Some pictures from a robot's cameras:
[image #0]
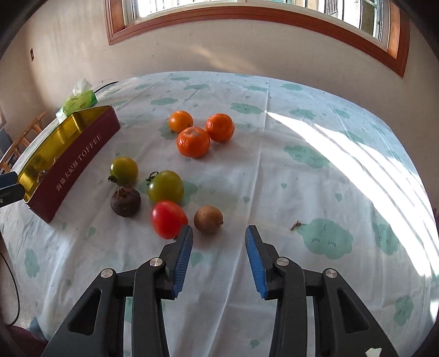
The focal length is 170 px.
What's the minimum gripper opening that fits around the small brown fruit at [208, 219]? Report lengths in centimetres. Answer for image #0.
About 2.4 centimeters.
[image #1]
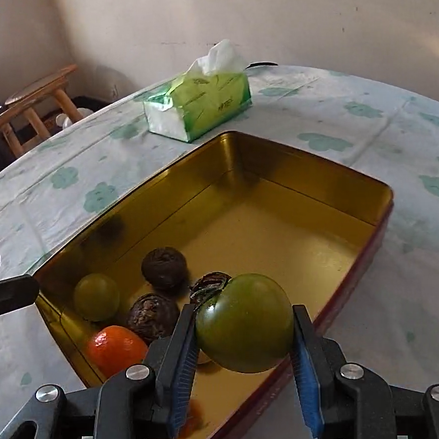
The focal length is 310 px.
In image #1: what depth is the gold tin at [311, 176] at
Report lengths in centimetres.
About 26.3 centimeters.
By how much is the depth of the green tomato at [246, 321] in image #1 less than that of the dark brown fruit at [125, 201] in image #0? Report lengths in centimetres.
5.8 centimeters.
